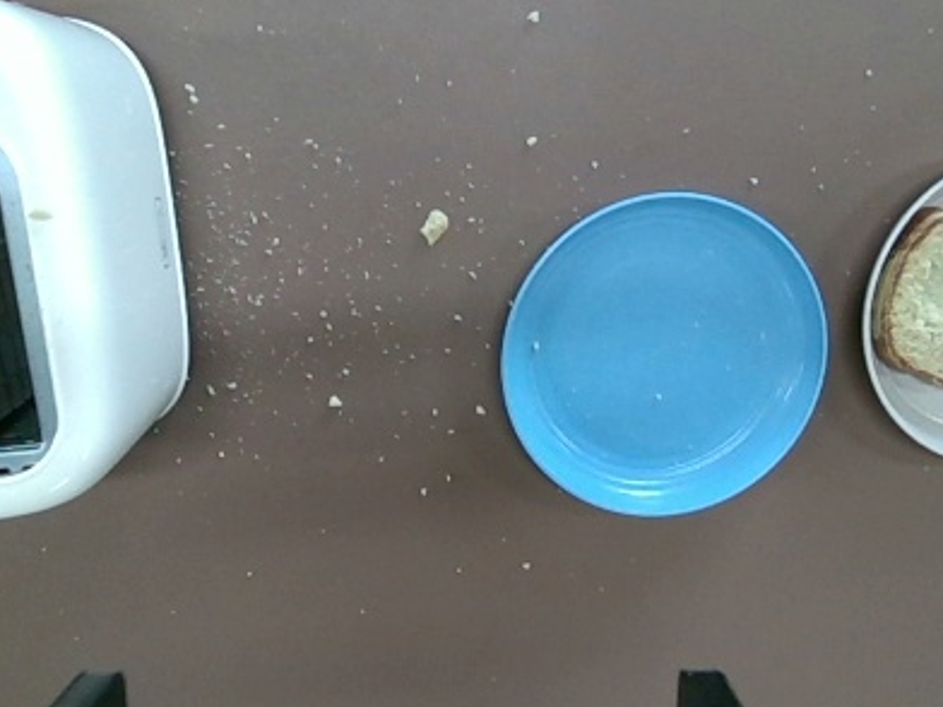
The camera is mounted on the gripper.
To pick up the blue plate, how wide is it across?
A) 0.196 m
B) 0.395 m
A
How far is the toaster from where the picture was taken?
A) 0.366 m
B) 0.628 m
A
Camera-to-blue plate range?
A) 0.368 m
B) 0.889 m
C) 0.237 m
D) 0.572 m
D
